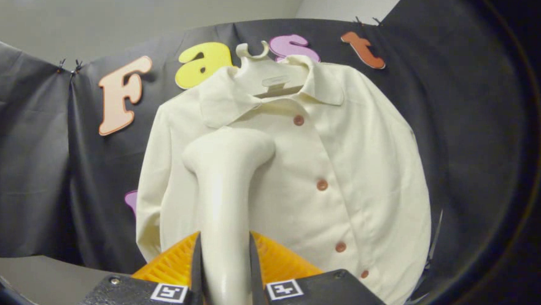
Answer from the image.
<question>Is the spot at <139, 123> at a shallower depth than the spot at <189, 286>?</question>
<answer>No</answer>
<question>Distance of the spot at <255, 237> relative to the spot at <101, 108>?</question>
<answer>Roughly 0.809 m</answer>
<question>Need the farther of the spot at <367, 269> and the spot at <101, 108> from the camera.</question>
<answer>The spot at <101, 108></answer>
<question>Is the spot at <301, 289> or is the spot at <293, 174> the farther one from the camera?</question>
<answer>The spot at <293, 174></answer>
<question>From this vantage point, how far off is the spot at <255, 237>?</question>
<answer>Roughly 0.128 m</answer>
